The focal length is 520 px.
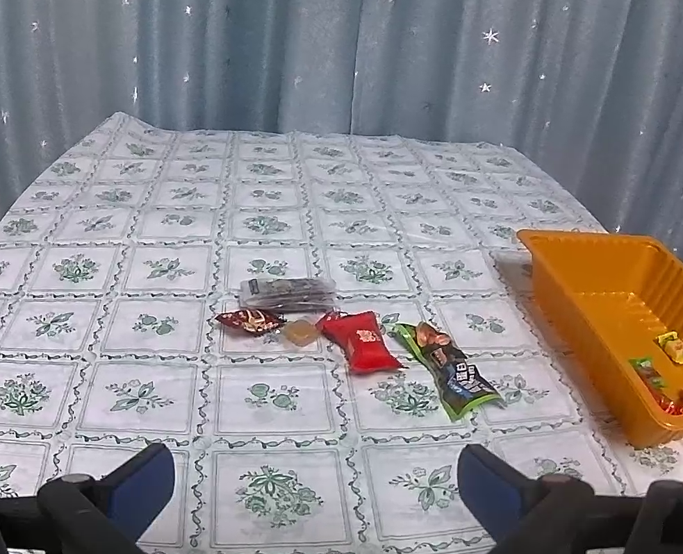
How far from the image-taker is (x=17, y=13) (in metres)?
0.710

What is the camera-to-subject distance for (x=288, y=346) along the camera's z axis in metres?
0.429

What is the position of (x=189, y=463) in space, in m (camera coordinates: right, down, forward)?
(-0.101, 0.122, 0.318)

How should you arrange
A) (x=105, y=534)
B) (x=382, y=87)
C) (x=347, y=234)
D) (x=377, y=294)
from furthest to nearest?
(x=382, y=87) > (x=347, y=234) > (x=377, y=294) > (x=105, y=534)

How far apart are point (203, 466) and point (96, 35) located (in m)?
0.798

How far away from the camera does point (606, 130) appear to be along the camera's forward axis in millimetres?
1035

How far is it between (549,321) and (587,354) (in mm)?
79

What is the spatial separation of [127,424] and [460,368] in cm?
25.5

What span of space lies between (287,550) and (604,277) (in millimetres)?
463

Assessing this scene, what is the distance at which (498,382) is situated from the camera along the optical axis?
1.364 feet

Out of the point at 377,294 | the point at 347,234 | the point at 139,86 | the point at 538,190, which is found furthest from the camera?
the point at 139,86

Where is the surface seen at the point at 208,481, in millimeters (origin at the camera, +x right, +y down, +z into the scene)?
(-86, 131, 309)

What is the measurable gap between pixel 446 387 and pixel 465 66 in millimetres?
727

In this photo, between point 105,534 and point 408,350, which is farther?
point 408,350

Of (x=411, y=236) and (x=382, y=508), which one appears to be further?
(x=411, y=236)

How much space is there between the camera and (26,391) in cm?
34.8

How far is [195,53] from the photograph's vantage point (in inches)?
33.23

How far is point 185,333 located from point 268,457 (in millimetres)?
147

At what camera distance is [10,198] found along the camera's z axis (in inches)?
34.92

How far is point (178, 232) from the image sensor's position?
55.4 centimetres

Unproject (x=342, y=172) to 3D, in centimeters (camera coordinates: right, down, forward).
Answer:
(0.3, -15.3, 75.1)

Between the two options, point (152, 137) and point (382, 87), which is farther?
point (382, 87)

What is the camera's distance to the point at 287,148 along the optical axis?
82.4 centimetres
